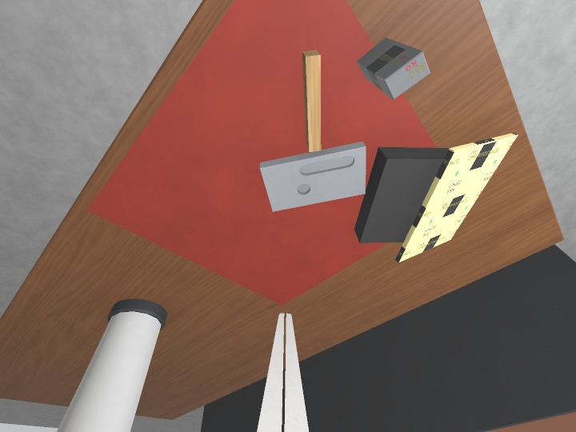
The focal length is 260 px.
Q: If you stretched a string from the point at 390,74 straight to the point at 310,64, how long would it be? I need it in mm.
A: 64
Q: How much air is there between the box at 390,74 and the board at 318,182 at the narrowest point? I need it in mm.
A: 63
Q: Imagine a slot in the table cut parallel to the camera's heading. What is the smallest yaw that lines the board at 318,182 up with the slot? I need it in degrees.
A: 84
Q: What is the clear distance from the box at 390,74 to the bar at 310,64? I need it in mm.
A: 35
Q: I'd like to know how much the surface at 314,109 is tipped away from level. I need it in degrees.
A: 0
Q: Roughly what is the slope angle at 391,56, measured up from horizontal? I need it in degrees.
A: 90
